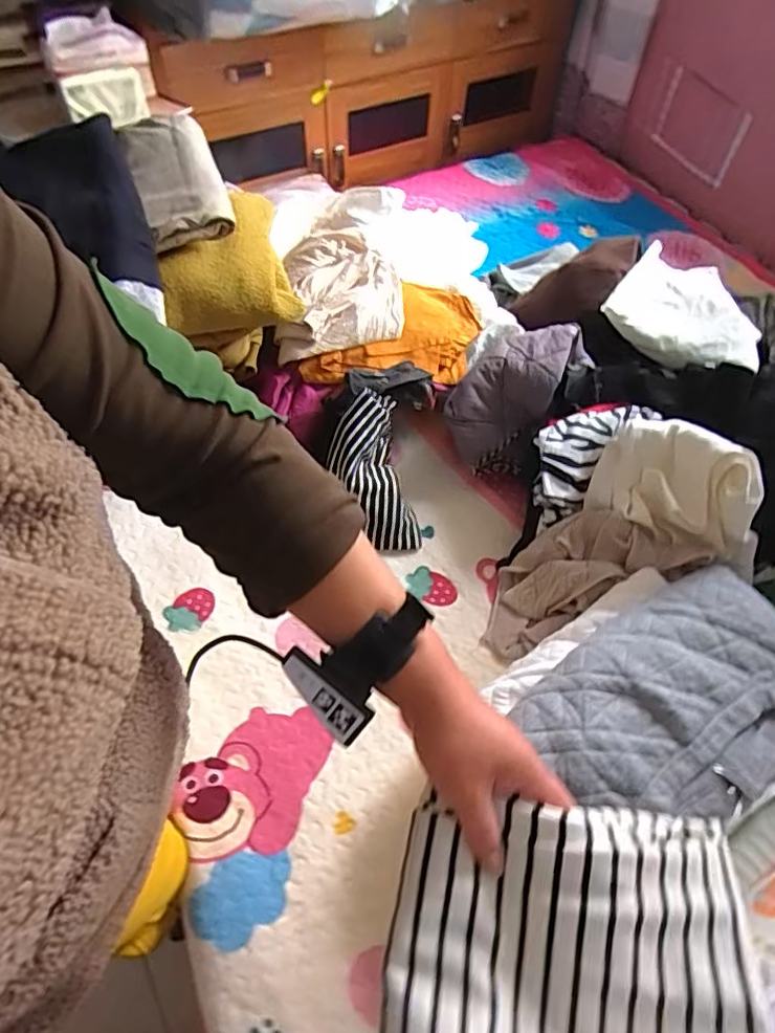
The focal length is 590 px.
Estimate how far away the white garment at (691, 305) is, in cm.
110.4
